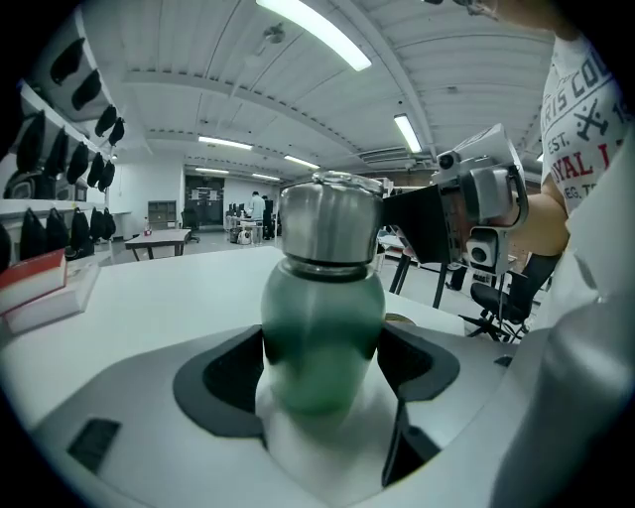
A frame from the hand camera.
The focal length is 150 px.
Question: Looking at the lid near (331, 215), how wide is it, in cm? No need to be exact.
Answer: 5cm

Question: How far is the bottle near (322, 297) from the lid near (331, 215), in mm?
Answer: 39mm

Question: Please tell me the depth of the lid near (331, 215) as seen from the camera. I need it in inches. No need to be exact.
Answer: 3in

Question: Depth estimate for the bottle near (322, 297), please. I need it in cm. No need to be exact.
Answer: 7cm

